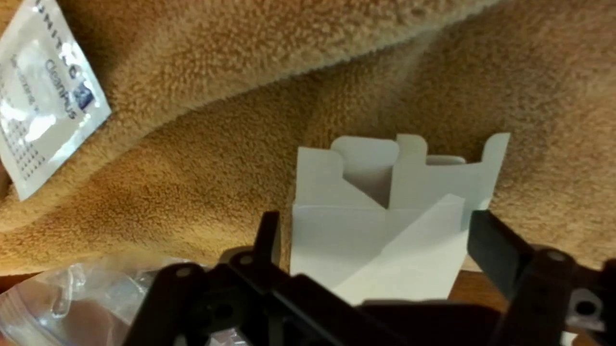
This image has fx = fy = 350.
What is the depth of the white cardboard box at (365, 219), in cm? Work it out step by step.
Actual size ≈ 7.9 cm
Edge pixels: (292, 220), (470, 218)
Size in the image = sqrt((470 - 292)^2 + (220 - 218)^2) = 178 px
Depth = focal length * actual size / size in the image = 350 * 7.9 / 178 = 15.5 cm
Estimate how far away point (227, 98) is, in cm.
15.9
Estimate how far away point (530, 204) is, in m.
0.168
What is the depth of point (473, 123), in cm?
15.1
